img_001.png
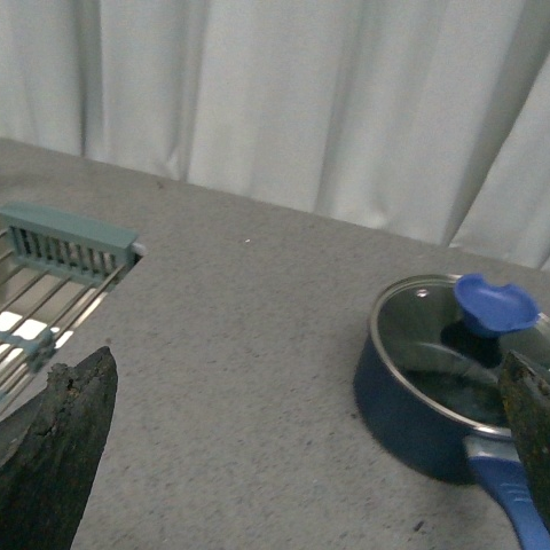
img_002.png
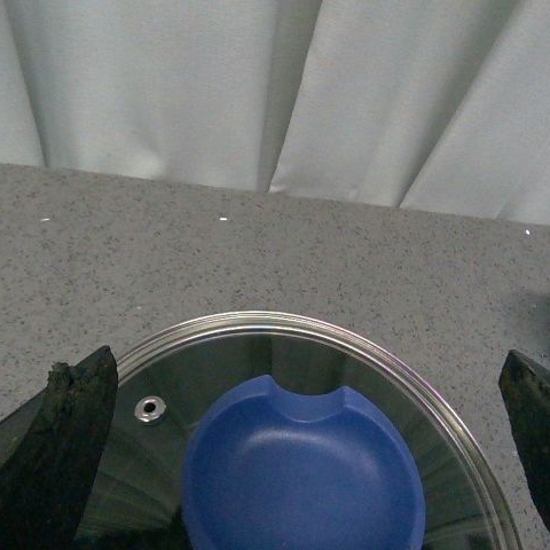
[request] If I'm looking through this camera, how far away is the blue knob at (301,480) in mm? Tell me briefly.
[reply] The blue knob at (301,480) sits 110 mm from the camera.
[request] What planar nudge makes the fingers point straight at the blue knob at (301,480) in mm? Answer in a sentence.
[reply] Lining the jaws up with the blue knob at (301,480) requires a translation of 1 mm left and 30 mm down.
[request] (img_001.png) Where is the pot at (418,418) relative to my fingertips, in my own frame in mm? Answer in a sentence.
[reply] To bring the fingertips to the pot at (418,418), the gripper must move 104 mm right, 184 mm down and 158 mm forward.
